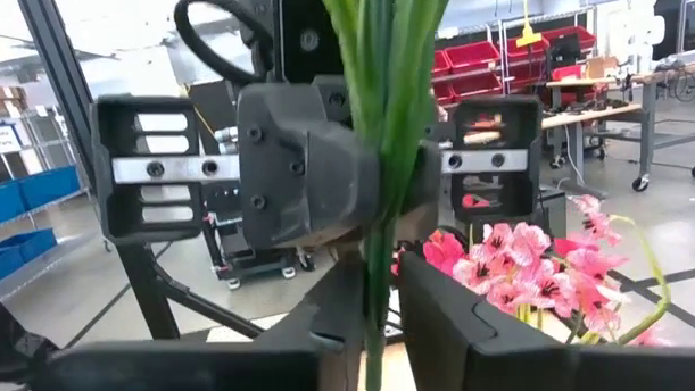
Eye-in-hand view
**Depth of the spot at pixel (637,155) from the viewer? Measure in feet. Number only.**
12.9

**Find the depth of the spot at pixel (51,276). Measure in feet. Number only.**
12.3

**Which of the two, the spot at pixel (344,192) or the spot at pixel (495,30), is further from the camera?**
spot at pixel (495,30)

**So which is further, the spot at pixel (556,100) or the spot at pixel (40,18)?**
spot at pixel (556,100)

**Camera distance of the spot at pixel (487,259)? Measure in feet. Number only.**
0.9

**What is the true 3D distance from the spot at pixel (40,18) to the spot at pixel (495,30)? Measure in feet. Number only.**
15.8

